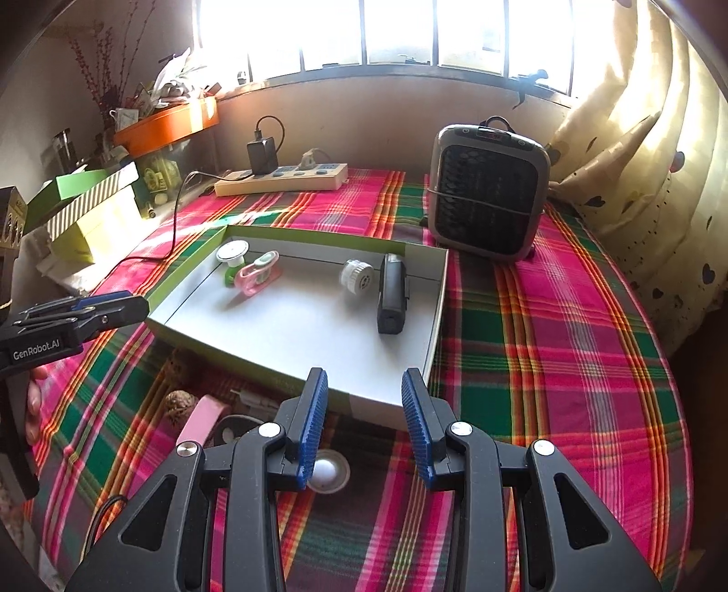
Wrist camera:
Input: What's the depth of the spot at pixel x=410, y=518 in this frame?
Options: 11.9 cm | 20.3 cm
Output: 11.9 cm
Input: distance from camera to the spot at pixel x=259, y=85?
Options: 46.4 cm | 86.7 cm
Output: 46.4 cm
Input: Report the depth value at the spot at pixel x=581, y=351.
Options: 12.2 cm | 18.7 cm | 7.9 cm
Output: 18.7 cm
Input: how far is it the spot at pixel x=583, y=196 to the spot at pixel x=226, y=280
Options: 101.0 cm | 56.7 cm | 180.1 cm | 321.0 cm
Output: 56.7 cm
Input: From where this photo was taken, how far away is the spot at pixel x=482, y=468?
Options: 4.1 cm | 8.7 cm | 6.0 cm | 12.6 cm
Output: 6.0 cm
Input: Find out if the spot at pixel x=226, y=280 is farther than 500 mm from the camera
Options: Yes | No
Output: No
